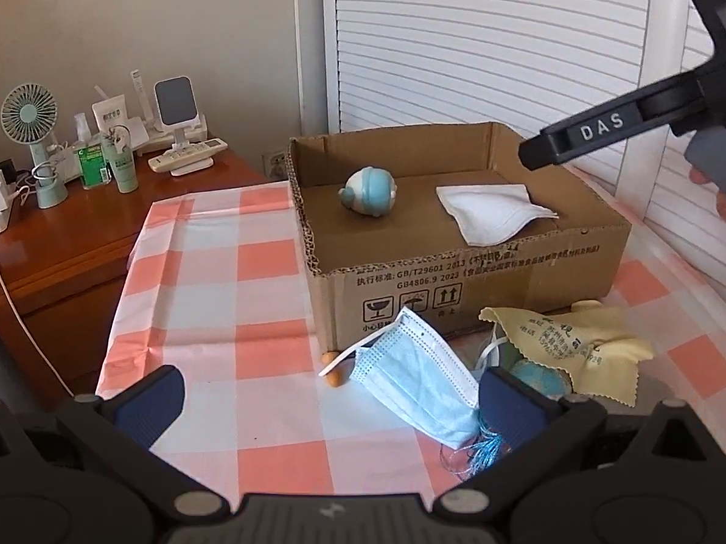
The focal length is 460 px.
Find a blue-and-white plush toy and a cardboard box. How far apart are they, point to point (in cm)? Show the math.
Blue-and-white plush toy: at (368, 193), depth ≈ 41.2 cm
Cardboard box: at (368, 267), depth ≈ 26.9 cm
Difference across the image ≈ 6.6 cm
Depth difference = 41.2 − 26.9 = 14.3 cm
Total distance = √(difference across the image² + depth difference²) = √(6.6² + 14.3²) = 15.7 cm
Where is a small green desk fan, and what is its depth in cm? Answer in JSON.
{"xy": [30, 105], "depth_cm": 57.9}
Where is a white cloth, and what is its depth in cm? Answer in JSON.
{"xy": [490, 215], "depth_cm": 39.9}
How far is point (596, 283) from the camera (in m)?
0.322
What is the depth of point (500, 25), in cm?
59.2
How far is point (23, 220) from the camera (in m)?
0.616
